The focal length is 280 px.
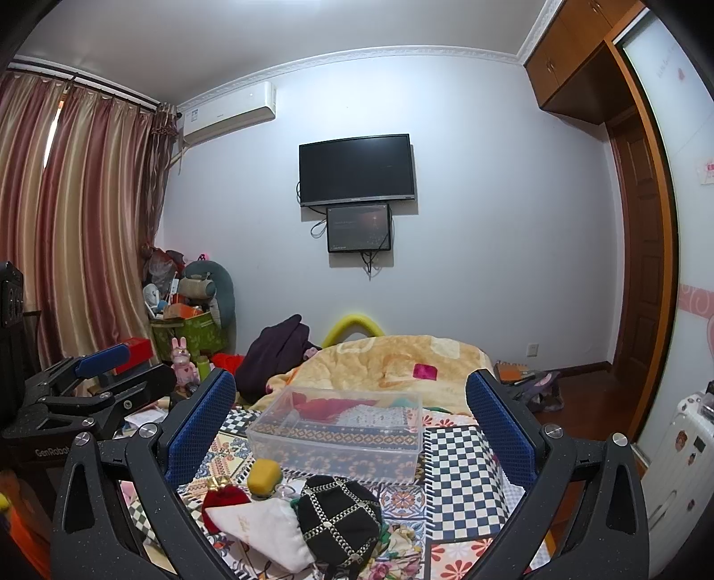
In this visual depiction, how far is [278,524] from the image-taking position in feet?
0.711

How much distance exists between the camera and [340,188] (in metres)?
1.641

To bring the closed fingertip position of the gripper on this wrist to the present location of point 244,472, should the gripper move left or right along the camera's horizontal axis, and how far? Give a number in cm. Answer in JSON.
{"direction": "left", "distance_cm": 17.0}

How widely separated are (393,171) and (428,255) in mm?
574

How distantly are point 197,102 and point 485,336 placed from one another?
119.66 inches

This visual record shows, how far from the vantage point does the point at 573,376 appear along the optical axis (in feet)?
5.133

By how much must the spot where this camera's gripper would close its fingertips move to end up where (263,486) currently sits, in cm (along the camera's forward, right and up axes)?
(17.1, -11.8, -22.5)

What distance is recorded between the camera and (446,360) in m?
0.939

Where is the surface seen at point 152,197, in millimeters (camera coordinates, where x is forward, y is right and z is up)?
(1756, -1629, 817)

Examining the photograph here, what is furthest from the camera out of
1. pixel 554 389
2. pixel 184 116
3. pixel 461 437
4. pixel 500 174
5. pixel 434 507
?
pixel 184 116

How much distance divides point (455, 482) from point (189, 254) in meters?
2.311

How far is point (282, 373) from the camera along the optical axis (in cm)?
101.8

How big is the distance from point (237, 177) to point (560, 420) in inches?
107.87

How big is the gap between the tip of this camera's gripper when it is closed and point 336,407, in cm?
40.2

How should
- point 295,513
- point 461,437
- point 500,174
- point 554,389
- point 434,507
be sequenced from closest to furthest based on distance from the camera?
point 295,513
point 434,507
point 461,437
point 554,389
point 500,174

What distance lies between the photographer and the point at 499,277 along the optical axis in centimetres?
162.2

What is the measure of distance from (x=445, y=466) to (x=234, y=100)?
2.387 meters

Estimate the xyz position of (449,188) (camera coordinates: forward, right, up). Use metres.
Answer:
(1.592, 0.641, 0.690)

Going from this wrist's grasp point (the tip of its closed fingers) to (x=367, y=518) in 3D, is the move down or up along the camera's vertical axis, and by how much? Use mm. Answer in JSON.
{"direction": "down", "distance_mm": 203}

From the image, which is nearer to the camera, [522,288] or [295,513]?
[295,513]

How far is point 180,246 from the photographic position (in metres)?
1.995

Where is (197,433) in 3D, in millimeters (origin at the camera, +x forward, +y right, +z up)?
(73, -50, -46)

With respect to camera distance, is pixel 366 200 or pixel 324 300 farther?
pixel 324 300

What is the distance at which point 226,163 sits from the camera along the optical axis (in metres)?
1.827

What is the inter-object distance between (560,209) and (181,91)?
124.44 inches

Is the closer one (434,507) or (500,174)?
(434,507)

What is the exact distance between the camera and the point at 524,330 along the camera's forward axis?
5.390 feet
